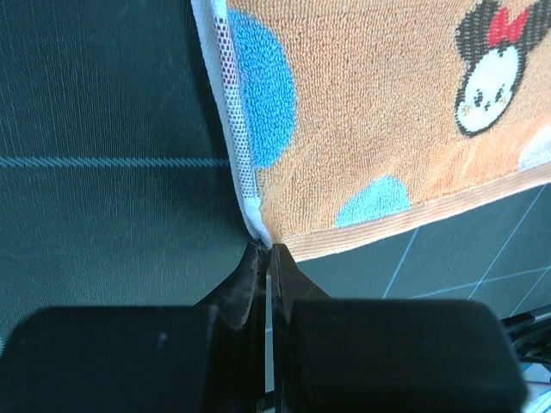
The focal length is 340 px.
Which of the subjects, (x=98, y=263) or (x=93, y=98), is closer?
(x=93, y=98)

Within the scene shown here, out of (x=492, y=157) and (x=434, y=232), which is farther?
(x=434, y=232)

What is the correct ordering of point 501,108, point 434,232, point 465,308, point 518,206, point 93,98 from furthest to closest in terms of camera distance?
point 518,206
point 434,232
point 501,108
point 93,98
point 465,308

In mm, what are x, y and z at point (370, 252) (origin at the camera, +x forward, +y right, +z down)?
(197, 55, 26)

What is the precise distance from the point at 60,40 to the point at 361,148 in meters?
0.110

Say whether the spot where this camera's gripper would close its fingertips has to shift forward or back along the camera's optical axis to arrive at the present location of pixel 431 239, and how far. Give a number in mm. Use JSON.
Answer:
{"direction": "forward", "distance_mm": 66}

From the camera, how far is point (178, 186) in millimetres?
127

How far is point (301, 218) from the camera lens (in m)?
0.152

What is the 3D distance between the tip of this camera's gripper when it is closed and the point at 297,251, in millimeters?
18

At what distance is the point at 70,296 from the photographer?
0.442ft

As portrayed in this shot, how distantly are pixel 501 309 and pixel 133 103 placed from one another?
382 millimetres

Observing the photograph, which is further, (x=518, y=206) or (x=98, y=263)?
(x=518, y=206)

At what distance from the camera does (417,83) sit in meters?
0.138

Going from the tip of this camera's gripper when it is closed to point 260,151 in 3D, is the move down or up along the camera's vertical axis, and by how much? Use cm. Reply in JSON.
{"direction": "up", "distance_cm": 3.9}

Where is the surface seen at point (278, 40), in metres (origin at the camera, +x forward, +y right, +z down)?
(0.108, 0.001, -0.054)

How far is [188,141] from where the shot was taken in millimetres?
119

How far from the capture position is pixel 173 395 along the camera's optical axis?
0.093 ft

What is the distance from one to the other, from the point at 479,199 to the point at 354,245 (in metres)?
0.085

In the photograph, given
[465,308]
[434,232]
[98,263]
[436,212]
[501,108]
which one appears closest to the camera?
[465,308]

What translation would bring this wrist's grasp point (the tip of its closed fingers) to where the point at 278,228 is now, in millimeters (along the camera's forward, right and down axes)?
(0, 4, -9)

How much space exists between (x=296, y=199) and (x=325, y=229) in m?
0.027

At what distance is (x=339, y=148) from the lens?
140 millimetres

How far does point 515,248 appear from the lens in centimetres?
27.2

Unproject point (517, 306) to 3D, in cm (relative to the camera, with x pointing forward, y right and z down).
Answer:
(35.2, 25.5, 10.4)

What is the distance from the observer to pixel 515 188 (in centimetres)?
20.3

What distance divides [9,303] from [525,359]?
53.5cm

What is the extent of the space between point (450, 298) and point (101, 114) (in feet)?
0.931
